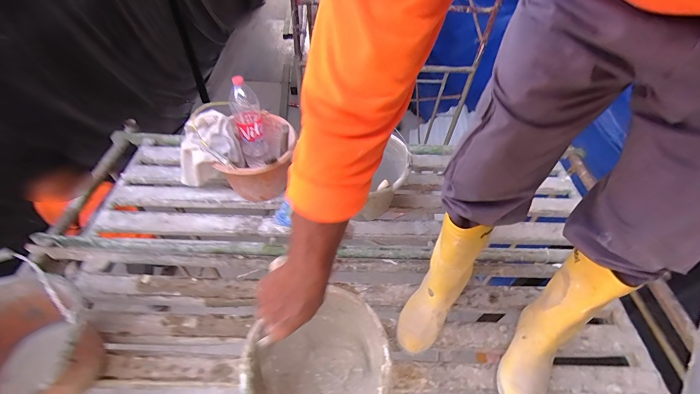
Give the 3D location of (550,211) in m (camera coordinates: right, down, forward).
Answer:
(0.701, 0.051, 1.115)

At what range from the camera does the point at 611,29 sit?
380mm

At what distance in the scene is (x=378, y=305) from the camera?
0.863 m

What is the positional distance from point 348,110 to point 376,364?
539mm

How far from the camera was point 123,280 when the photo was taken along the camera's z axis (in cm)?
88.0

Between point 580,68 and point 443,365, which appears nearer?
point 580,68

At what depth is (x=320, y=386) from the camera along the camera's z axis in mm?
629

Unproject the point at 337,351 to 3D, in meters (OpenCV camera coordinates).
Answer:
(-0.027, 0.331, 0.682)

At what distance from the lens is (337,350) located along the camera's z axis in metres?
0.683

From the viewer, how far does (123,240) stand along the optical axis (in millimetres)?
963

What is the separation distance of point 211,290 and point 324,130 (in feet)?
2.432

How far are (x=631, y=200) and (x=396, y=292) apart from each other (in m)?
0.555

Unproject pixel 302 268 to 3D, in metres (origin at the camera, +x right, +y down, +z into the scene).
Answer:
(-0.061, 0.092, 0.413)

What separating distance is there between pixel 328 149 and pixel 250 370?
44.4cm

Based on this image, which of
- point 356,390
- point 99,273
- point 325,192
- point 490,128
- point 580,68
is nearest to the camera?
point 325,192

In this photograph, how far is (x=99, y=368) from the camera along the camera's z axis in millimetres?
722

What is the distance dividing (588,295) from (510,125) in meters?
0.371

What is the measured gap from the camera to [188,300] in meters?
0.850

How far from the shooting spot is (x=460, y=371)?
761mm

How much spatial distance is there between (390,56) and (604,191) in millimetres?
533

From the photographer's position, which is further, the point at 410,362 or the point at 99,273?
the point at 99,273

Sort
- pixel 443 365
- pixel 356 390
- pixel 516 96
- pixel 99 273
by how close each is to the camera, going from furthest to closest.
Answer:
pixel 99 273 > pixel 443 365 > pixel 356 390 > pixel 516 96

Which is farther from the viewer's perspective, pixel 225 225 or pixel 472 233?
pixel 225 225
